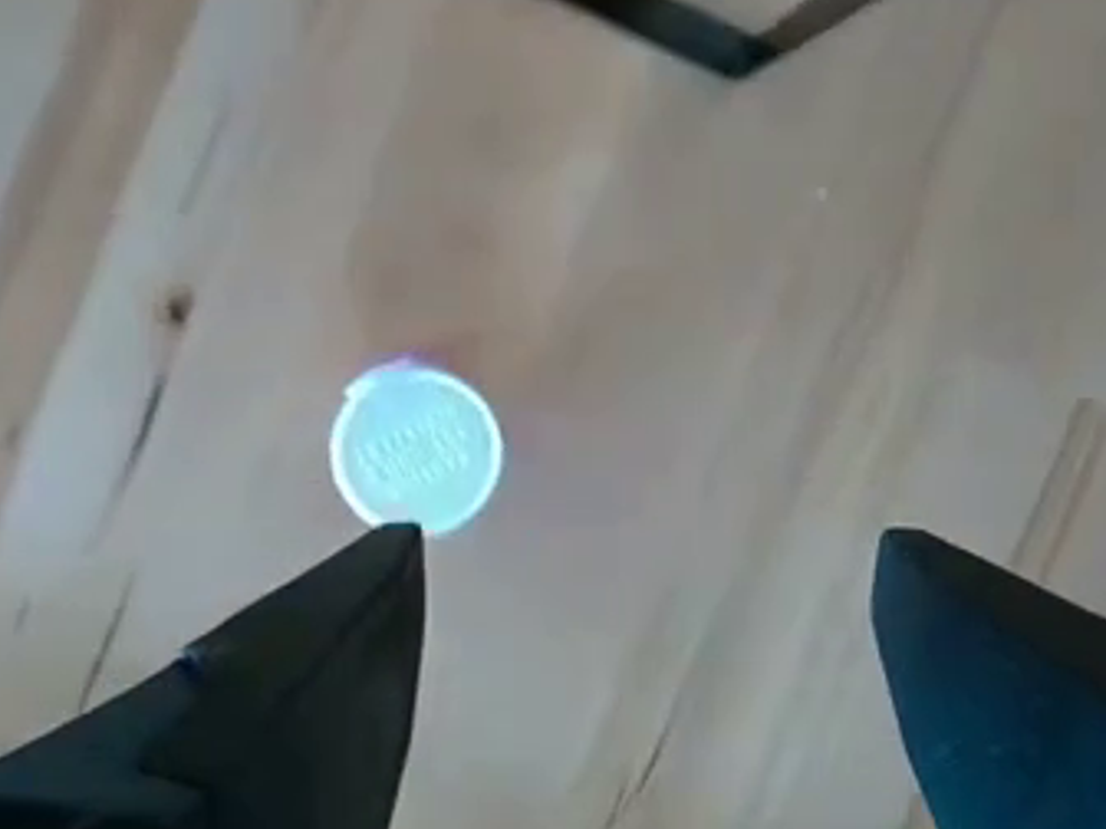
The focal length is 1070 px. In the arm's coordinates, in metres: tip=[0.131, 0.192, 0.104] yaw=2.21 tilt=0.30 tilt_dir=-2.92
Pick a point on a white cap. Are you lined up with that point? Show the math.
White cap: at (416, 432)
Going straight down, the gripper lands at: (554, 441)
Gap right in the picture ≈ -0.027 m
Gap up in the picture ≈ 0.009 m
Picture right, in the arm's axes = (cos(yaw), sin(yaw)) = (cos(2.21), sin(2.21)) = (-0.597, 0.803)
Picture up, in the arm's axes = (-sin(yaw), cos(yaw)) = (-0.803, -0.597)
Move = gap right × picture right + gap up × picture up = -0.027 × (-0.597, 0.803) + 0.009 × (-0.803, -0.597) = (0.009, -0.027) m
Target = tip + move = (0.131, 0.192) + (0.009, -0.027) = (0.140, 0.165) m
Length of the move = √(0.009² + (-0.027)²) = 0.028 m
Lined up (within 0.02 m)? 0.028 ≥ 0.02, so no
